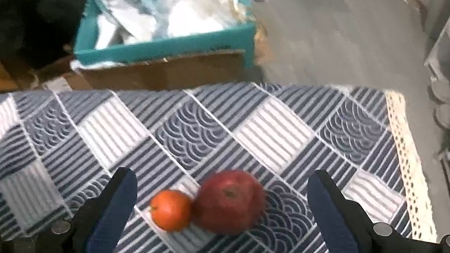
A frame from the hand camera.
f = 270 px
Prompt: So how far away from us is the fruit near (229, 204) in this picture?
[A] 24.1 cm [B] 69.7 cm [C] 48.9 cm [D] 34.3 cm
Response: A

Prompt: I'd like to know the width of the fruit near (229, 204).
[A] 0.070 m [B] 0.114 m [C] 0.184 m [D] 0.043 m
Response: A

